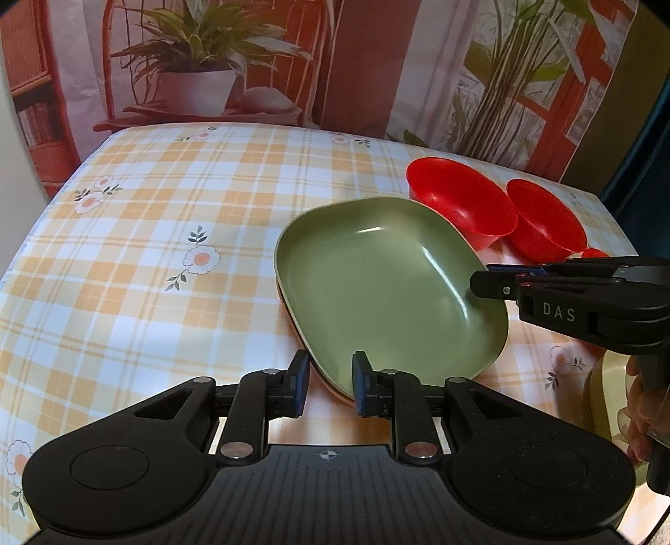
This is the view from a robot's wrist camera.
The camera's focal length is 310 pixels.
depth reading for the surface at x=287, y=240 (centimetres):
20.4
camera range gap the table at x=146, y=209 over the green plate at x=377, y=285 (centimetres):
5.4
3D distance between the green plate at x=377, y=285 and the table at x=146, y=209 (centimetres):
23.5
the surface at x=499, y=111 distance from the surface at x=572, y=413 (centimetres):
48.2
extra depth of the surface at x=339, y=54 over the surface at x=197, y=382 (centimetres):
29.6
